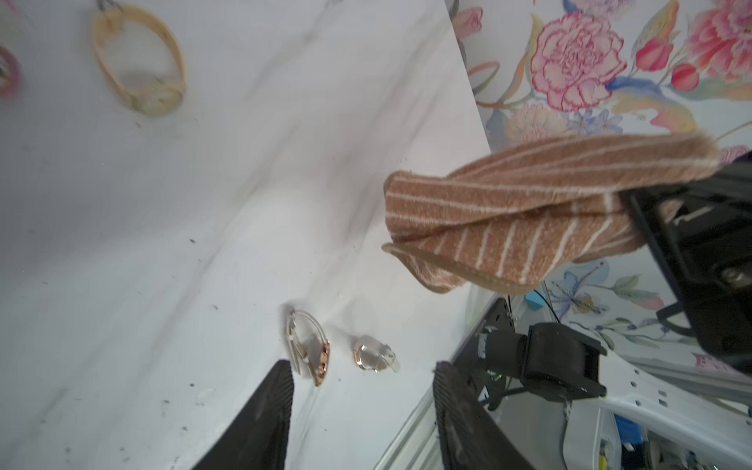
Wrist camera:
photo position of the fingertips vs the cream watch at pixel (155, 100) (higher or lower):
lower
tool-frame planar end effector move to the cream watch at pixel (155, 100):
0.166 metres left, then 0.080 metres up
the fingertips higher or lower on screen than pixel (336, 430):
higher
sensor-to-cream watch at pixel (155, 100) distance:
0.201 metres
